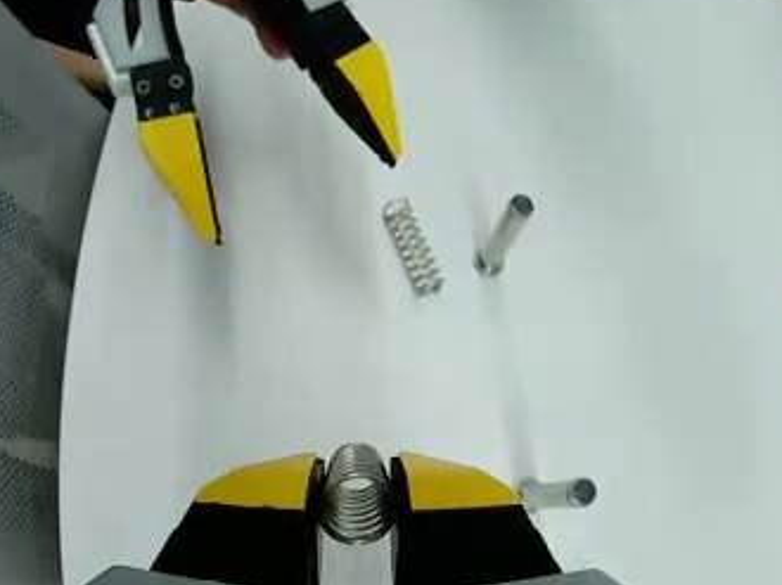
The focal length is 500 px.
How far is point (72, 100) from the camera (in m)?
0.290
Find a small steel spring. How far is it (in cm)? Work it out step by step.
Position in the image: (401, 223)
Edges: (392, 199), (432, 293)
Size in the image = sqrt((432 - 392)**2 + (293 - 199)**2) = 102 px
True size ~ 5.6 cm
Depth = focal length * true size / size in the image = 500 * 5.6 / 102 = 27.5 cm
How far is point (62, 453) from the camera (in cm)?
20.6
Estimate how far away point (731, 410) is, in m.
0.212
